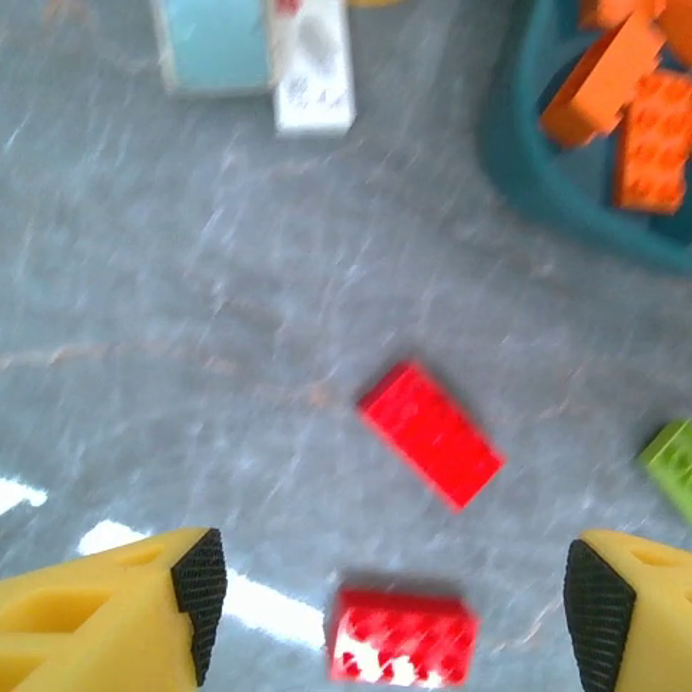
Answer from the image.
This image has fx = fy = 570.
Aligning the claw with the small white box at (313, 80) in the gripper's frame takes 34 mm left and 70 mm up.
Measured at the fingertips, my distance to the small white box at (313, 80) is 196 mm.
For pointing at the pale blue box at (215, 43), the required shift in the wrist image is up.
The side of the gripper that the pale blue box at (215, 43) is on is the left.
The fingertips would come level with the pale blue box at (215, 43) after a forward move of 146 mm.
